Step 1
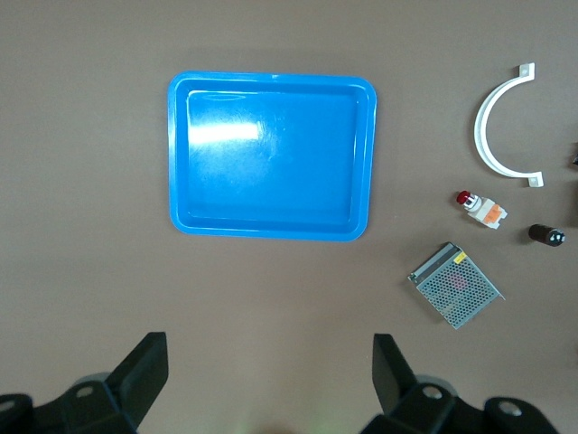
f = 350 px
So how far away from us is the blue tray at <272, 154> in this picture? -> 0.598 m
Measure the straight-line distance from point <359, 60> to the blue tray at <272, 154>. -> 0.208 m
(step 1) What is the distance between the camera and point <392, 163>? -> 0.599 m
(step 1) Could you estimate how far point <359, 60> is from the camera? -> 0.569 m
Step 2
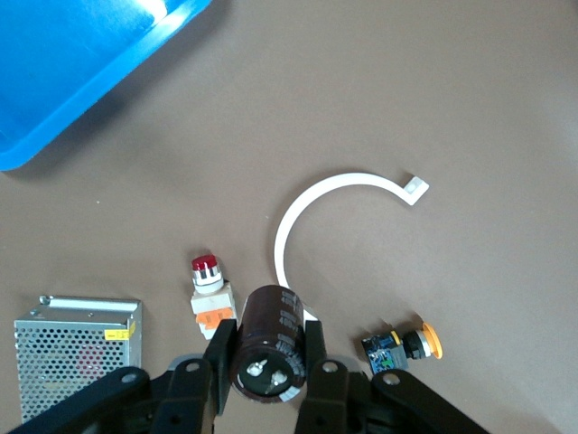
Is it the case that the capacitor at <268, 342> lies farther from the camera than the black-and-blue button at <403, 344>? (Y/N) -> N
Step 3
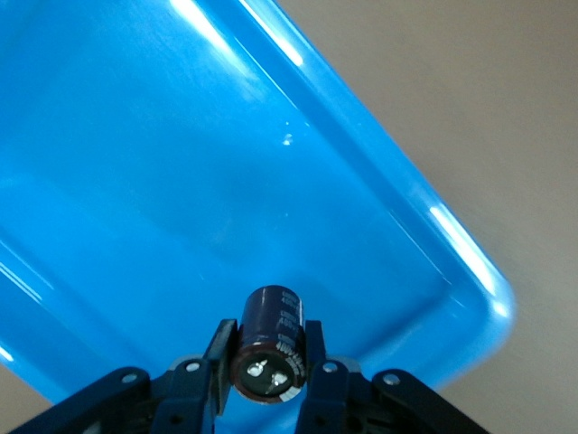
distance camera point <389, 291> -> 0.225 m
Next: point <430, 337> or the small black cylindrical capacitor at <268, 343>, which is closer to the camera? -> the small black cylindrical capacitor at <268, 343>
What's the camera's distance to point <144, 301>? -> 0.235 m
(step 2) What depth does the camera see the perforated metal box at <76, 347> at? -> 0.323 m
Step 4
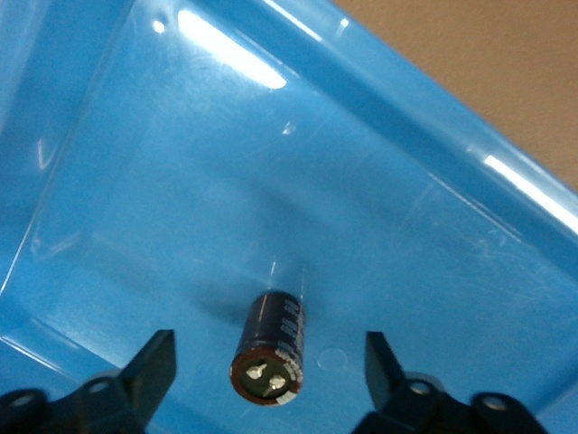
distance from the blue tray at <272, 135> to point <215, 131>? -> 0.026 m
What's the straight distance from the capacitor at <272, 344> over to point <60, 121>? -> 0.135 m
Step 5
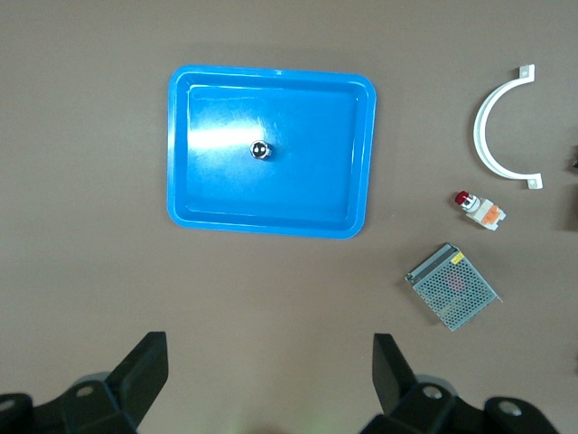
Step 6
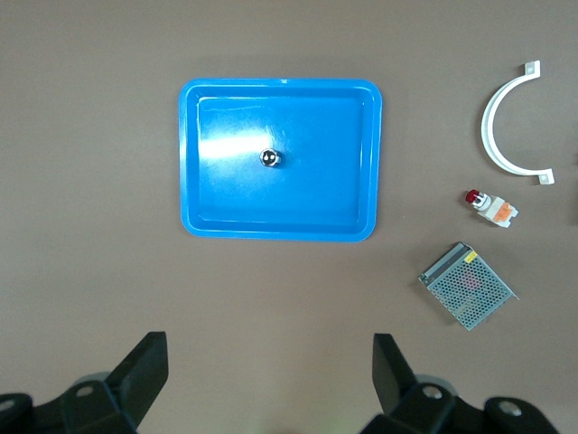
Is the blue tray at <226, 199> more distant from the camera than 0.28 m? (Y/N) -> Y
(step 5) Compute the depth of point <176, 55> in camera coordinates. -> 0.580 m
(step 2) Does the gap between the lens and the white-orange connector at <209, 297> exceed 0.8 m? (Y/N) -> N
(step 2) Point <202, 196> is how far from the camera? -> 0.340 m
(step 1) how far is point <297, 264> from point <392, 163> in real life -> 0.243 m
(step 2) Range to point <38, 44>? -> 0.296 m
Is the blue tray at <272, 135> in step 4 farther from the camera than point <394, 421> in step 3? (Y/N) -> Y
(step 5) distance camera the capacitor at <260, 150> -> 0.553 m
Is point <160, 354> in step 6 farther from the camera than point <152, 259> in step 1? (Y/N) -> N
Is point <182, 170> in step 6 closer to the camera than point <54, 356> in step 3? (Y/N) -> N
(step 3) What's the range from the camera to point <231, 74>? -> 0.193 m
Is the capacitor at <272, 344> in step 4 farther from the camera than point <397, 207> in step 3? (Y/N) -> N
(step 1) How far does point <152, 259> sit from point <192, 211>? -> 0.116 m
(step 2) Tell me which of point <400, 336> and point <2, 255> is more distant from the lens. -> point <400, 336>
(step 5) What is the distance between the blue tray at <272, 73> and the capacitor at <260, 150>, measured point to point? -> 0.123 m
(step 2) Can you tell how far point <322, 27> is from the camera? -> 0.318 m
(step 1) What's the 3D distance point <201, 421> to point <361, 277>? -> 0.436 m
